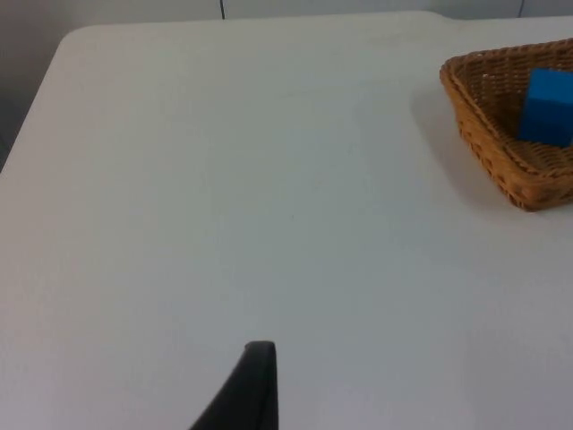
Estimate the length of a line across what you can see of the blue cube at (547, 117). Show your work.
Actual span ≈ 6.9 cm
Opposite edges: (544, 143), (555, 71)
Apparent span = √((555 - 544)² + (143 - 71)²) = 73 px
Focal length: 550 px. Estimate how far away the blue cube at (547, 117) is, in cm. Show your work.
Depth = focal length × actual span / apparent span = 550 × 6.9 / 73 = 52.0 cm
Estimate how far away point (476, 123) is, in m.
0.499
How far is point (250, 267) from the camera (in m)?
0.482
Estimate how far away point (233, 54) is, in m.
0.704
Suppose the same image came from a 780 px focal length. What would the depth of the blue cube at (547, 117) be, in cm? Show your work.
Depth = focal length × actual span / apparent span = 780 × 6.9 / 73 = 73.7 cm
